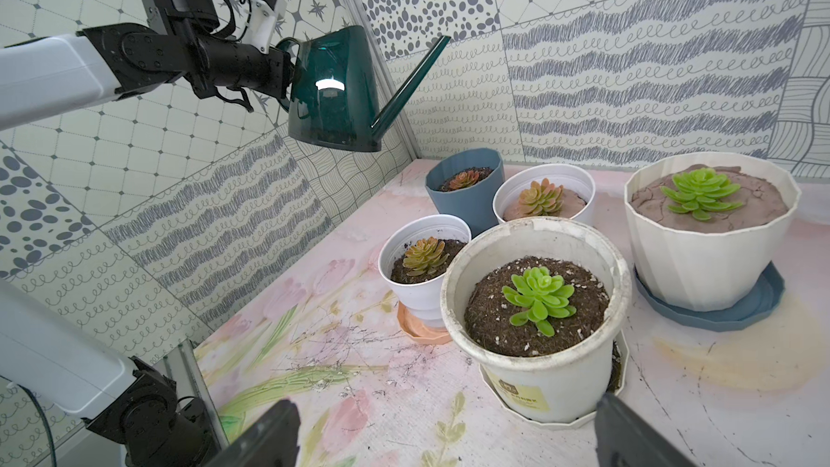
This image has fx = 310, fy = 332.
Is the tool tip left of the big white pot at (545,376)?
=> Yes
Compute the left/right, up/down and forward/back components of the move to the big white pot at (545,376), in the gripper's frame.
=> Right by 7.8 cm, down by 11.2 cm and forward by 10.8 cm
